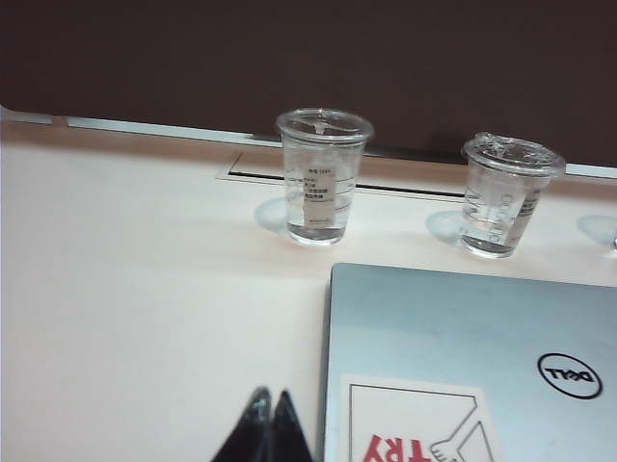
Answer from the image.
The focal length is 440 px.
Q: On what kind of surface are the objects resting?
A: The objects are resting on a smooth white tabletop.
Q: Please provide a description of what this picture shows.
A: The picture shows two clear, lidded plastic cups of clear liquid standing behind a closed silver Dell laptop with a sticker, with the dark tips of a gripper visible at the bottom edge.
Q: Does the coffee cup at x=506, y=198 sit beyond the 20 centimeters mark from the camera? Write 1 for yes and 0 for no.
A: 1
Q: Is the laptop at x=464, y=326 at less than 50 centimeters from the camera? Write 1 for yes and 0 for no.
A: 1
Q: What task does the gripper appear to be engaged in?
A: Approaching tabletop objects
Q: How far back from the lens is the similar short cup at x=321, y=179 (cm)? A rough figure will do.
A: 41 centimeters.
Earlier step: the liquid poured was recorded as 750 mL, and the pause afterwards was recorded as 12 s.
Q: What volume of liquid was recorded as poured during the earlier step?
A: The recorded volume of liquid poured was 750 mL.
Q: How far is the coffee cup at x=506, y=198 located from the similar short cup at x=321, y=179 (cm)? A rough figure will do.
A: 18 centimeters.
